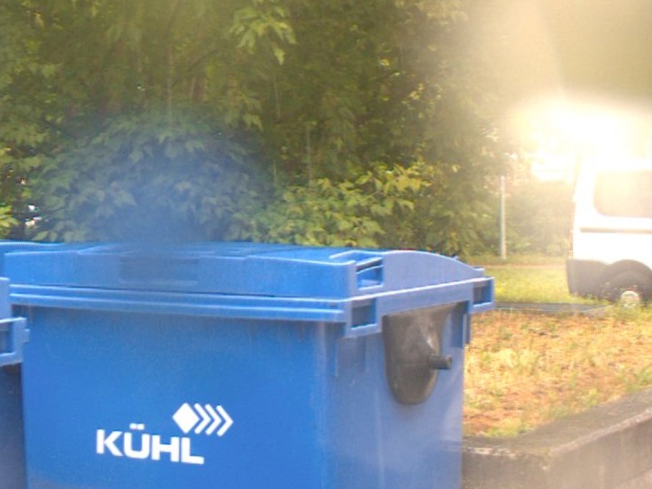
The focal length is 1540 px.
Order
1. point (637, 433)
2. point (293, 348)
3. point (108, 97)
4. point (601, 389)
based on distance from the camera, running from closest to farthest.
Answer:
point (293, 348), point (637, 433), point (601, 389), point (108, 97)

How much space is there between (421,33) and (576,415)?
193 inches

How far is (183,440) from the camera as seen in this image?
169 inches

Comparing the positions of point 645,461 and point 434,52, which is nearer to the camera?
point 645,461

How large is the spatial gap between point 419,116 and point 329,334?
20.8ft

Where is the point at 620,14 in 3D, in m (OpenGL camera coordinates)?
(1.99, 1.50, -10.86)

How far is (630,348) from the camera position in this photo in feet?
25.4

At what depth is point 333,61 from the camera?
34.2 ft

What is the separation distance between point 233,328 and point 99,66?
537cm

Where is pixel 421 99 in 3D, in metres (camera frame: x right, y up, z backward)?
(0.61, 0.90, -10.18)

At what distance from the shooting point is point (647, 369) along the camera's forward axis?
22.1 ft

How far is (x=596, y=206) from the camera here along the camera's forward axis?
19.4 metres

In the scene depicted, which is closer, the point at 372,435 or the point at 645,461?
the point at 372,435

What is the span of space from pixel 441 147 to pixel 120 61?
2079 mm

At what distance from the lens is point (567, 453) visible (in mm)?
4833

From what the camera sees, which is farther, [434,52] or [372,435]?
[434,52]

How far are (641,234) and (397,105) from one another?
9134 mm

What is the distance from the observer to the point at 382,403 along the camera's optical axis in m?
4.18

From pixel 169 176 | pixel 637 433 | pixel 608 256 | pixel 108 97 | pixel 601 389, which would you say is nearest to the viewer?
pixel 637 433

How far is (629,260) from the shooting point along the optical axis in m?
19.4

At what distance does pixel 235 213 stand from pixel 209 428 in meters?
4.61

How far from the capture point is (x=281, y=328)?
4.11 metres

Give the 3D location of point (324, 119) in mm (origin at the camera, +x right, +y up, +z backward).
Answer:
(-17, 857, -11165)
